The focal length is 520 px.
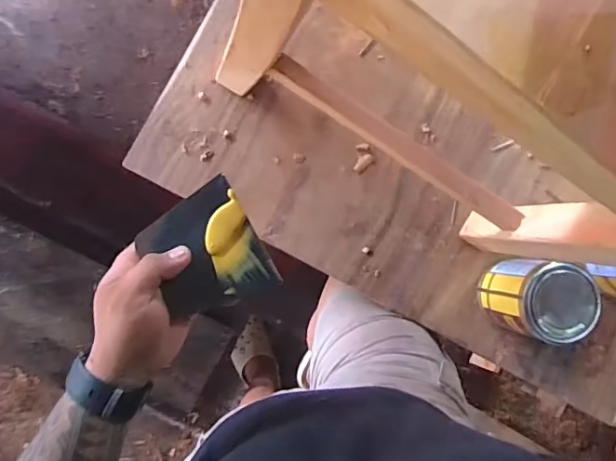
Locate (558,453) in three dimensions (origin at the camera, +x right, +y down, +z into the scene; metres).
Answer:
(0.776, 0.690, 1.607)

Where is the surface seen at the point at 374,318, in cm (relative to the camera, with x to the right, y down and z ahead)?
(9.9, 13.1, 77.6)

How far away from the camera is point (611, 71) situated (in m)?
0.32

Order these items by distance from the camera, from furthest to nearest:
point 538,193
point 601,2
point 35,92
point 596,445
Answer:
1. point 596,445
2. point 35,92
3. point 538,193
4. point 601,2

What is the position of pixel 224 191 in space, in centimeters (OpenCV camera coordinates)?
(-7.3, -3.4, 45.6)

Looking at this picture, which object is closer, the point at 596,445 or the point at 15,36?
the point at 15,36

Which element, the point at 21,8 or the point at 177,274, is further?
the point at 21,8

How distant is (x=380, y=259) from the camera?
757mm

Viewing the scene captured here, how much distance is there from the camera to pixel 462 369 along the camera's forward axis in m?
1.55

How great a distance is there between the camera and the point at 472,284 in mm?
770

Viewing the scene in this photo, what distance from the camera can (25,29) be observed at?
1.31 m

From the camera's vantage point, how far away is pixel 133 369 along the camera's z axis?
431 millimetres

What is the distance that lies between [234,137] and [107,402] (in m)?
0.41

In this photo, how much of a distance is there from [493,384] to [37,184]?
134.2 cm

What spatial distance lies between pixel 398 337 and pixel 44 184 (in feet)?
2.72

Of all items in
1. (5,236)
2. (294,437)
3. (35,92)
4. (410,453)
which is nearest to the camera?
(410,453)

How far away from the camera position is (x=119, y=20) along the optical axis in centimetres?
136.7

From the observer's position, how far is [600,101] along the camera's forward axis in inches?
12.39

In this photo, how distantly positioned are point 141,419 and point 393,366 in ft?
3.25

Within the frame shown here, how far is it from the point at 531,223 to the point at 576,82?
0.979 ft

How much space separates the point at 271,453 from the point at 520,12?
1.158 feet

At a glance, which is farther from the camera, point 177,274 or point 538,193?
point 538,193

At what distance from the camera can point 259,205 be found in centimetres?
73.2
